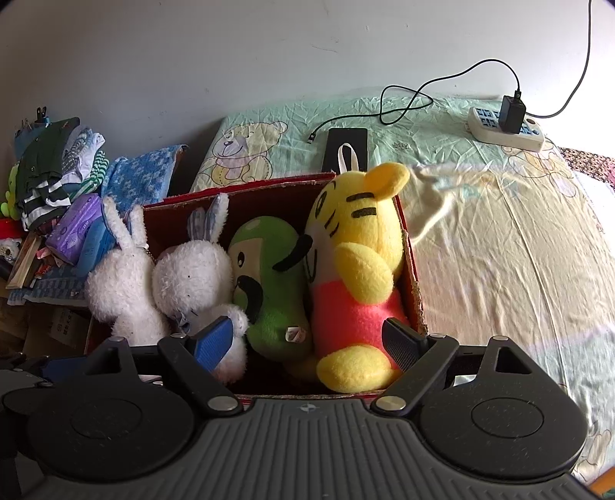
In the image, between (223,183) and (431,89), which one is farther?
(431,89)

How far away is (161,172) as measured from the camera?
0.55 metres

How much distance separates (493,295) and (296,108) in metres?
0.53

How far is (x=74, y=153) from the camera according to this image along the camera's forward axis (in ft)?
1.54

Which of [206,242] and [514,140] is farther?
[514,140]

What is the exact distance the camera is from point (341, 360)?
0.527 ft

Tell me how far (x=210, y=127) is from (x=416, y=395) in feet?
2.45

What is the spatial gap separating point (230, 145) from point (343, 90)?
0.926ft

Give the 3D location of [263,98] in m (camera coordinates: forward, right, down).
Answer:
(0.597, -0.106, -0.350)

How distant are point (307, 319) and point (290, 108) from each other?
0.52m

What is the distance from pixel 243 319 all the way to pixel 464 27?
2.201ft

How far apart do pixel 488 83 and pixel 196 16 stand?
0.67 meters

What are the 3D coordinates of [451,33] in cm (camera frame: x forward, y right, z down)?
(42.0, 29.9, -45.6)

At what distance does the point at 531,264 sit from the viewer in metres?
0.31

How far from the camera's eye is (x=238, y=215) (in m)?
0.29

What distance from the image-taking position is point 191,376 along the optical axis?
0.216 feet

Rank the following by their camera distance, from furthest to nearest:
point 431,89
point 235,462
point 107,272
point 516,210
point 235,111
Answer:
point 235,111
point 431,89
point 516,210
point 107,272
point 235,462

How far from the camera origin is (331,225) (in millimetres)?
199

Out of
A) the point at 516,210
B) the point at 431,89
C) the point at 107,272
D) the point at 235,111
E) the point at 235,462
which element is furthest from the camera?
the point at 235,111

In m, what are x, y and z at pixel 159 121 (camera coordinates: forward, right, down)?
(0.627, -0.394, -0.337)

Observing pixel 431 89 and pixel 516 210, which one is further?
pixel 431 89

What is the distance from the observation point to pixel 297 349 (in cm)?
21.4

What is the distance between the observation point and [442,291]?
31.6 centimetres
